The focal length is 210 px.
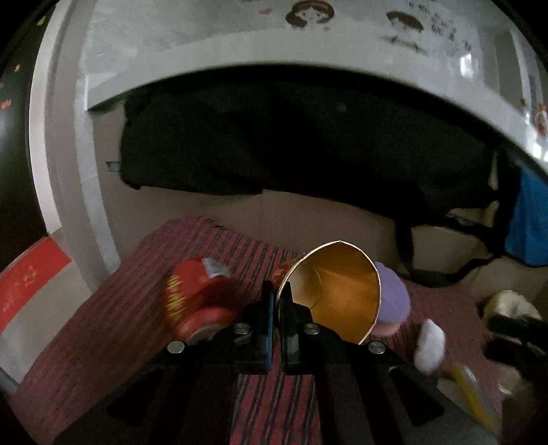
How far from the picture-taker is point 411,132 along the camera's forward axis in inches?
7.79

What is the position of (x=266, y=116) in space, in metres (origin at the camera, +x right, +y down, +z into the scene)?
(-0.010, -0.146, 0.239)

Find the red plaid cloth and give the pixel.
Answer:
(103,335)

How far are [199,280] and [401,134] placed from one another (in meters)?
0.284

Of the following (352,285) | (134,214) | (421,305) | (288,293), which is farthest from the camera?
(134,214)

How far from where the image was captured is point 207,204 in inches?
13.82

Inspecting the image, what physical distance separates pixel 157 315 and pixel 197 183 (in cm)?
19.7

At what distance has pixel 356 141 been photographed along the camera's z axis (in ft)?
0.726

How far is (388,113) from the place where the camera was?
200 millimetres

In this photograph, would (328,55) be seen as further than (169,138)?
No

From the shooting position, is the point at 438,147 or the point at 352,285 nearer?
the point at 352,285

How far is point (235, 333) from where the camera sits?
0.073 m

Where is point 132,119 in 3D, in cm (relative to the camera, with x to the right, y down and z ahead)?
(-24.9, -19.6, 27.0)

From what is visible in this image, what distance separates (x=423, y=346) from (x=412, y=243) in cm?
16.5

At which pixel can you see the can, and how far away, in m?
[198,301], 0.180 m

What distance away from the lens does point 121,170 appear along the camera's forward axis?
28.8 cm

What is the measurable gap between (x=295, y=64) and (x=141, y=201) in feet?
1.317

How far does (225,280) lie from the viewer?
21.0cm

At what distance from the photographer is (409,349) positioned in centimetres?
18.0
